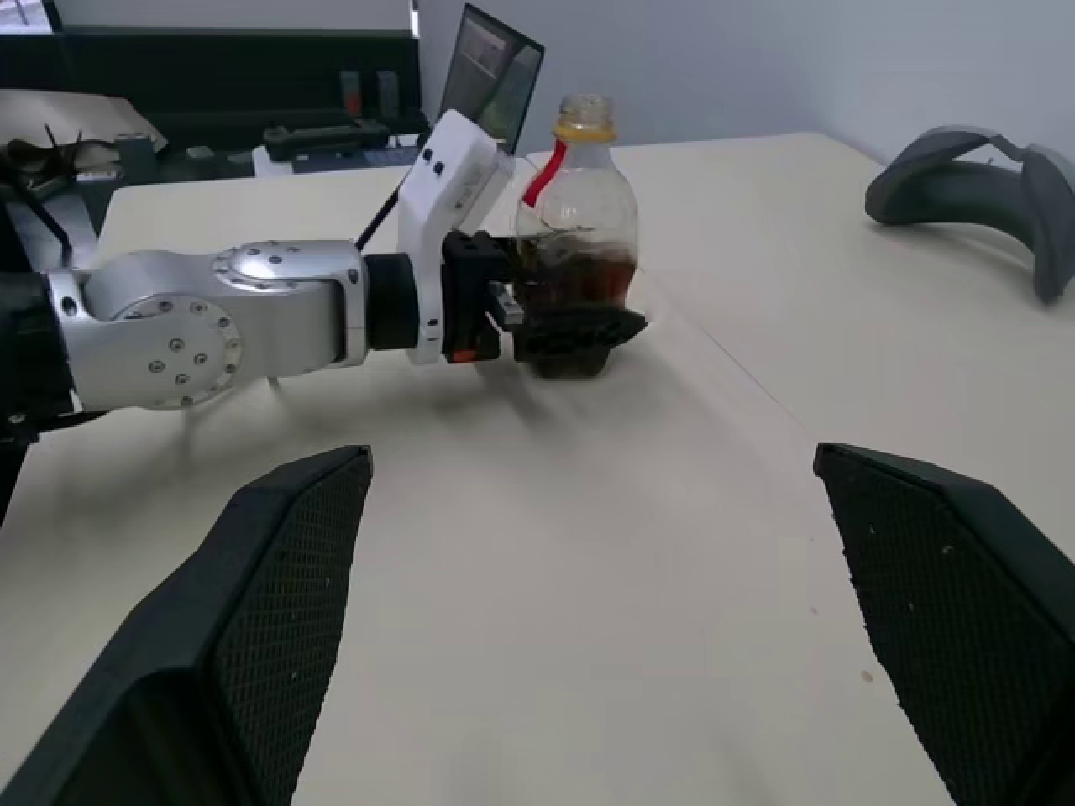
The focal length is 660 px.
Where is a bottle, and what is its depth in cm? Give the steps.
Position in the image: (576, 217)
Edge pixels: (576, 96), (576, 306)
Span in the image = 306 - 96 = 210 px
Actual span ≈ 10.8 cm
Distance from the camera = focal length × actual span / span in the image = 660 × 10.8 / 210 = 33.9 cm
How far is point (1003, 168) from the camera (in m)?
0.52
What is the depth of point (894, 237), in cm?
57.9
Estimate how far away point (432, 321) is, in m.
0.31
